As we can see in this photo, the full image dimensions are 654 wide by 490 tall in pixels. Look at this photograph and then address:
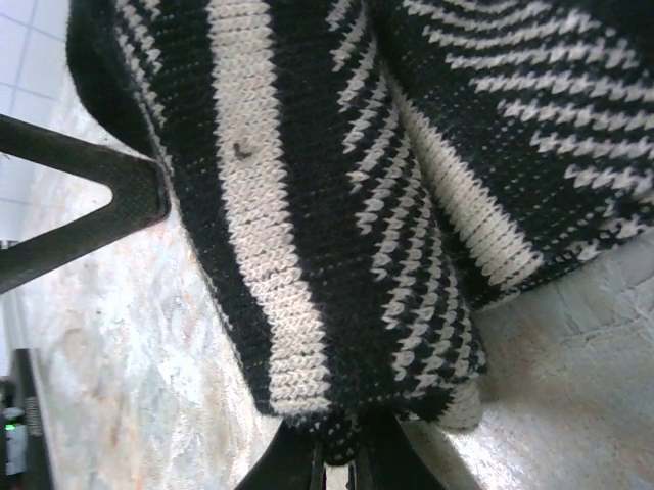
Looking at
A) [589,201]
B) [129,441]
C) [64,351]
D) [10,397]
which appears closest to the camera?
[589,201]

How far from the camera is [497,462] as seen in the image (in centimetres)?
7.8

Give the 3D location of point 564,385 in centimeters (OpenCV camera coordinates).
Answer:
(4.2, 2.5, 7.2)

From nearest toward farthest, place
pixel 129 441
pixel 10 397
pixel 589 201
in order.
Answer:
pixel 589 201
pixel 129 441
pixel 10 397

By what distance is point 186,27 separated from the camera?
64 mm

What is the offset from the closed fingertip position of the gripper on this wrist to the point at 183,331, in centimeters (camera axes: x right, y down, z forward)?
(-6.6, 0.3, 7.8)

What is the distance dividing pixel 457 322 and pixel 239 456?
108 mm

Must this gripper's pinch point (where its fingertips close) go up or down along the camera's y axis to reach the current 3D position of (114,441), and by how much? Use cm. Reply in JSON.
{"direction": "down", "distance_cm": 7.2}

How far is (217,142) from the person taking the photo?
6.5 cm

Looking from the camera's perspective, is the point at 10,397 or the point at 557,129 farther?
the point at 10,397

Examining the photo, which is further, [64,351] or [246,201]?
[64,351]

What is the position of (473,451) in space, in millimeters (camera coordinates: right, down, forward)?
(29, 43, 82)

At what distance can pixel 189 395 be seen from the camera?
16.5cm

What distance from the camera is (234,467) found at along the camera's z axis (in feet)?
0.453

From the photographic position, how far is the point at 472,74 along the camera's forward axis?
0.069 meters

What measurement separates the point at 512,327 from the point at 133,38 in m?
0.086

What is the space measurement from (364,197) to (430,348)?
25 mm

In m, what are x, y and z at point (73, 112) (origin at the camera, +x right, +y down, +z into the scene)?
(-0.240, -0.124, 0.368)

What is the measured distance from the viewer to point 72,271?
311mm

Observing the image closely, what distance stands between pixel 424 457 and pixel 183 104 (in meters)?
0.087

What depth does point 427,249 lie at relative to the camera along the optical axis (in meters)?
0.065

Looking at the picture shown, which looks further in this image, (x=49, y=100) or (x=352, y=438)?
(x=49, y=100)

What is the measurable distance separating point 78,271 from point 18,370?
16.6cm

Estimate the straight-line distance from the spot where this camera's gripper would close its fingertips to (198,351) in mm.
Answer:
88

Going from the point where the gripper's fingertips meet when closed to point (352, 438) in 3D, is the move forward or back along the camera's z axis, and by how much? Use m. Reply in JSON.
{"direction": "back", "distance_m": 0.024}

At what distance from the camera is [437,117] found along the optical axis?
2.91 inches

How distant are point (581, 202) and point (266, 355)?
5.4 cm
